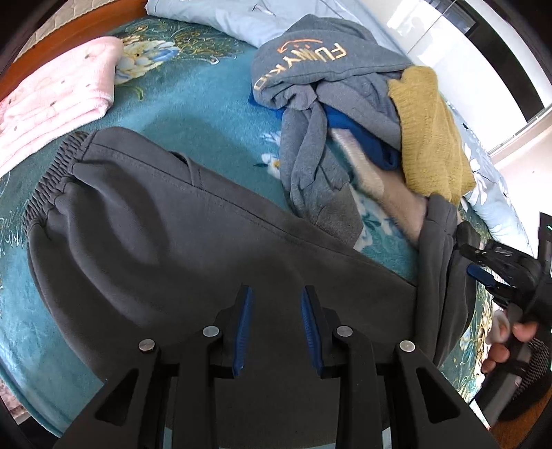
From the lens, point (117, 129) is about 13 cm away.
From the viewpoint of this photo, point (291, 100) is 23 cm away.
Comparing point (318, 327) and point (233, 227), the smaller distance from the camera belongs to point (318, 327).
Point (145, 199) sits 15 cm from the camera.
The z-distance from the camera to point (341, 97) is 23 cm.
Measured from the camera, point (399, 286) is 22 cm away.
